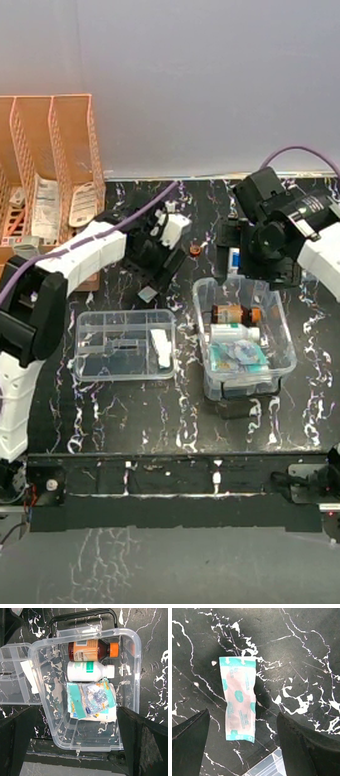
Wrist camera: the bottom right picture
Please report the distance between the fingertips and the sachet at (x=239, y=702). Roughly is fine.
Answer: 13 mm.
